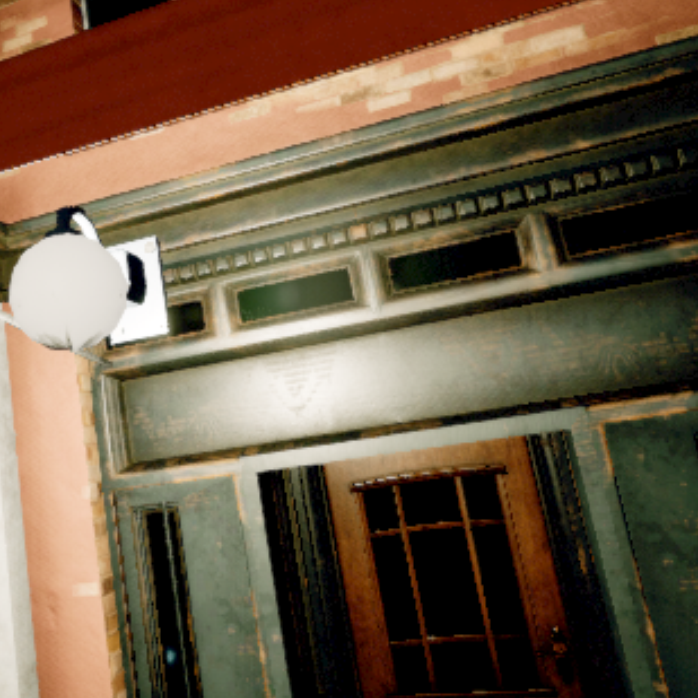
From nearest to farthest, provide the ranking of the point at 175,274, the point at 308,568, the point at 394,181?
1. the point at 394,181
2. the point at 175,274
3. the point at 308,568

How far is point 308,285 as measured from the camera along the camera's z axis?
3.46 meters

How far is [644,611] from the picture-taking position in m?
3.11

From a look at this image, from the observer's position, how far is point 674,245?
3215 millimetres

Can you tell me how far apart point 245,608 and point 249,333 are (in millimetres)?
1269

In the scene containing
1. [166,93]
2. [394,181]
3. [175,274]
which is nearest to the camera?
[166,93]

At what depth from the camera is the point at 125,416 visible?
3.55 m

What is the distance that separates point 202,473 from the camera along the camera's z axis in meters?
3.40

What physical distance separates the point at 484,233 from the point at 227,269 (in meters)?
1.18

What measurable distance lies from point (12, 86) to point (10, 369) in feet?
7.91

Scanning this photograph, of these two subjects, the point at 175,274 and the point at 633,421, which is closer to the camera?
the point at 633,421

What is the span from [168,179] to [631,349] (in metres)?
2.18

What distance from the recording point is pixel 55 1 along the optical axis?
3.60 metres

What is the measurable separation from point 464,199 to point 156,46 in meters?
2.12

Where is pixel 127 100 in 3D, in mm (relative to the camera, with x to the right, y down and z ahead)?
(-428, -484, 1326)

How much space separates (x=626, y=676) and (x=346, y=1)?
9.42 ft

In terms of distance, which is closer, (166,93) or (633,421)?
(166,93)

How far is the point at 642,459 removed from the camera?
3.20 m

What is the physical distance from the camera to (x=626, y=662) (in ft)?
10.1

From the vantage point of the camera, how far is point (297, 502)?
428 centimetres

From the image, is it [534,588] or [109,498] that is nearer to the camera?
[109,498]

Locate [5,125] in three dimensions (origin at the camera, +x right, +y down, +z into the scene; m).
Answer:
(-0.70, -0.46, 1.36)

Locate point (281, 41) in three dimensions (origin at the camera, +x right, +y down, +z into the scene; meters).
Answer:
(-0.13, -0.56, 1.29)
